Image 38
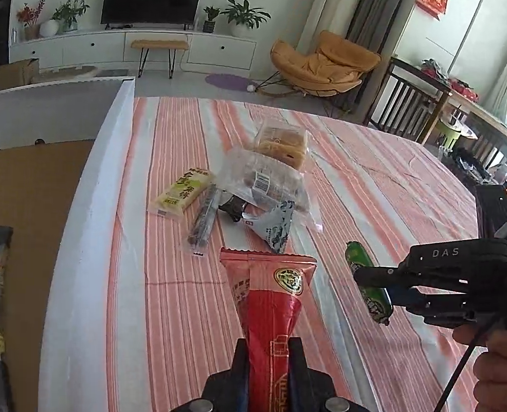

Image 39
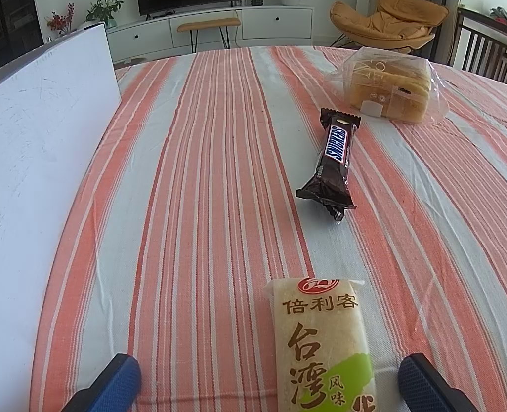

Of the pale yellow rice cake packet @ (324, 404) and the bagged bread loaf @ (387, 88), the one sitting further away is the bagged bread loaf.
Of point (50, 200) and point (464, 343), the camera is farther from point (50, 200).
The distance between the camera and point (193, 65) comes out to 399 mm.
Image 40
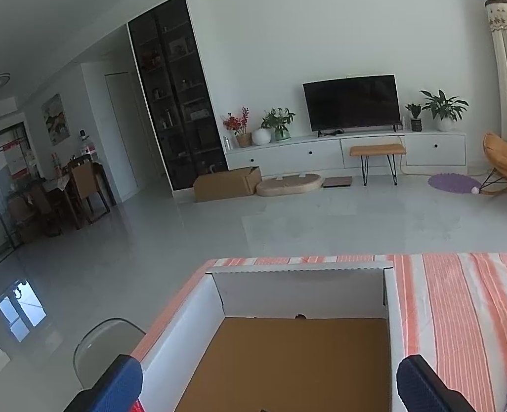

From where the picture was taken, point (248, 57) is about 2889 mm away.
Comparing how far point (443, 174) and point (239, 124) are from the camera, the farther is point (239, 124).
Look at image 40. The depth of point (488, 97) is 2115 mm.
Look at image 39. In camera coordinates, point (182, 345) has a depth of 111 mm.
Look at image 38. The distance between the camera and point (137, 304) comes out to 241 mm.
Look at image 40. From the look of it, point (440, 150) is 2376 mm from the camera.
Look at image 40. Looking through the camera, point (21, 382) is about 1201 mm away.
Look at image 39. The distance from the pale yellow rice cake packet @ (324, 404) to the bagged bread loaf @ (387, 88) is 237 mm.
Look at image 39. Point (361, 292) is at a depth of 125 mm.
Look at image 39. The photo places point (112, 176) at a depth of 202 mm.
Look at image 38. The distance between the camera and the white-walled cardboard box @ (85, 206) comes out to 184 mm.
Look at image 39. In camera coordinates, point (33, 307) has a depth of 116 mm.
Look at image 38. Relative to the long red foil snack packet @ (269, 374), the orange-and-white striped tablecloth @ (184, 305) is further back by 163 mm.
